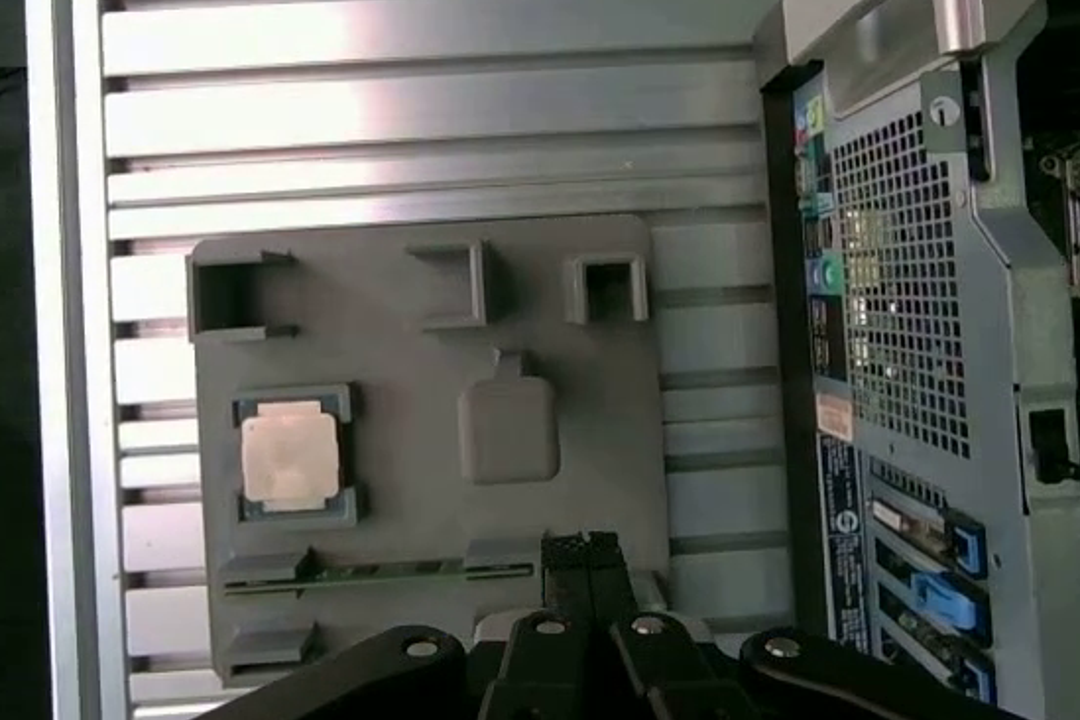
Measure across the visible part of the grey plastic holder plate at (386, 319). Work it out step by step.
Real size ~ 21.7 cm
Opposite edges: (204, 460), (661, 429)
Size in pixels = sqrt((661 - 204)**2 + (460 - 429)**2) = 458 px
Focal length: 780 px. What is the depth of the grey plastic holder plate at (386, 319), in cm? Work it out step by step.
Depth = focal length * real size / size in pixels = 780 * 21.7 / 458 = 37.0 cm
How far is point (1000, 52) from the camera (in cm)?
22.7
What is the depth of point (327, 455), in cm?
35.2
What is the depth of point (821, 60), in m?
0.32
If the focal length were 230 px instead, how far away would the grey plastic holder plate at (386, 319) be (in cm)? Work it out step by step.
Depth = focal length * real size / size in pixels = 230 * 21.7 / 458 = 10.9 cm
